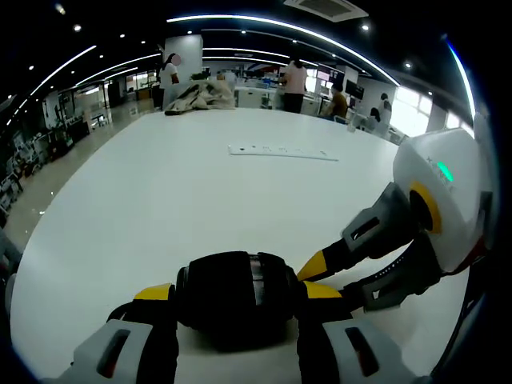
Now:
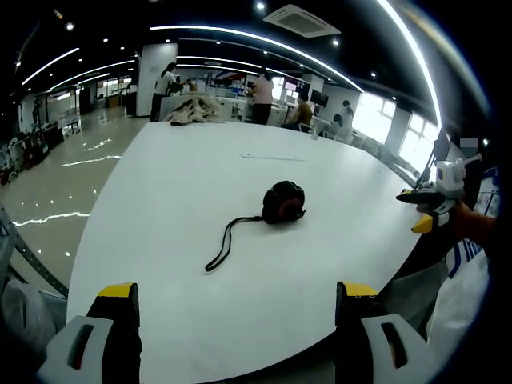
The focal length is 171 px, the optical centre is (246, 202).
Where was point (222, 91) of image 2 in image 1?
[252, 82]
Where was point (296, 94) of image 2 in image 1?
[330, 84]
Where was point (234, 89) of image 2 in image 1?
[266, 80]
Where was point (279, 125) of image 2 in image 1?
[313, 117]
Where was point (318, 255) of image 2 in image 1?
out of view
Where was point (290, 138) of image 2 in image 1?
[320, 127]
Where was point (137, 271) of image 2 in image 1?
out of view
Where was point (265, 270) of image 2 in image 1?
out of view
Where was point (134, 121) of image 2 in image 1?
hidden
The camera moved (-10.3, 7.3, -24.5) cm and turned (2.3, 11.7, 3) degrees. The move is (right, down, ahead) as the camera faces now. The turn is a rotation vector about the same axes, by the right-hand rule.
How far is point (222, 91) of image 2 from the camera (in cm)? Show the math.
Match in image 1: (252, 82)
Lens distortion: too large to triangulate
Depth by eye ≈ 462.3 cm
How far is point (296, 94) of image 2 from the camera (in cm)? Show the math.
Match in image 1: (330, 84)
Lens distortion: too large to triangulate
Depth by eye ≈ 328.9 cm
